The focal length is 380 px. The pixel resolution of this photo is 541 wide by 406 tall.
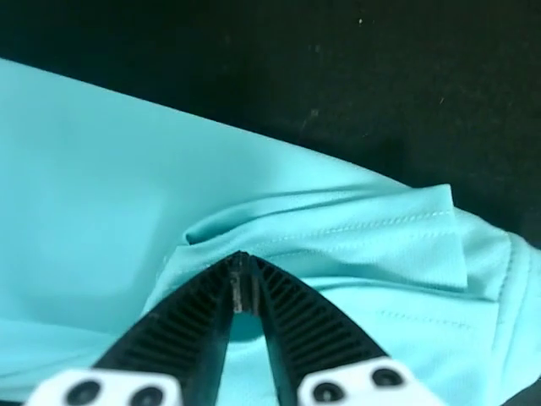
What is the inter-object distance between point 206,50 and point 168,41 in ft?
0.051

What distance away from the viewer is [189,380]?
0.257 ft

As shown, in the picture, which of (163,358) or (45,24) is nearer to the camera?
(163,358)

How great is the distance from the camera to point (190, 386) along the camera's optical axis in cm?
7.7

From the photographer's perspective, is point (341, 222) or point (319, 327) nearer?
point (319, 327)

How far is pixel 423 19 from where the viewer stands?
161 mm

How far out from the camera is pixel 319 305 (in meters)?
0.100

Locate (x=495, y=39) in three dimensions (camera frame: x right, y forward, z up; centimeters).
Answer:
(9.2, 16.3, 7.0)

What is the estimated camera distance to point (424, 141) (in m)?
0.165

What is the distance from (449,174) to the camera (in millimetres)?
167

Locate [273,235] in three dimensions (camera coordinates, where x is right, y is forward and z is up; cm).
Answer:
(-0.3, 14.8, -1.3)

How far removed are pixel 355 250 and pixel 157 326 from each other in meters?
0.082

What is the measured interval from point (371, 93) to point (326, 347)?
11.2 centimetres

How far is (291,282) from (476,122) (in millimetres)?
114

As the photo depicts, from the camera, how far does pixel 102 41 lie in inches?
6.02

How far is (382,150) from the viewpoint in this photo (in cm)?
16.4

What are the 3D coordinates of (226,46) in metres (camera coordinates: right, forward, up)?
(-0.022, 0.156, 0.064)

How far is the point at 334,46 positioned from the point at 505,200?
10.1 centimetres

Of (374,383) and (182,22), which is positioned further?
(182,22)

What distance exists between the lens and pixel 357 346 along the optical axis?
88 mm

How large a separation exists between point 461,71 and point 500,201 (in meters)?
0.059
